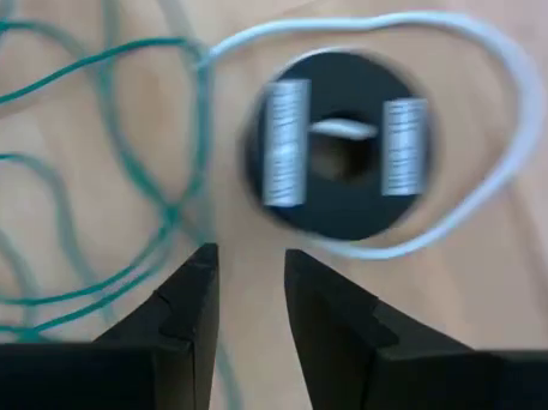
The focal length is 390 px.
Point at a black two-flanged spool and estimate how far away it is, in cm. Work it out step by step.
Position in the image: (333, 88)
Edge pixels: (255, 111), (426, 180)
Span in pixels = sqrt((426 - 255)**2 + (180 - 111)**2) = 184 px
Physical span ~ 6.5 cm
Distance from the camera = focal length * physical span / span in pixels = 390 * 6.5 / 184 = 13.8 cm
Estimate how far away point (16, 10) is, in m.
0.167
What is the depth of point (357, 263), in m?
0.170
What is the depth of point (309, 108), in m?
0.136
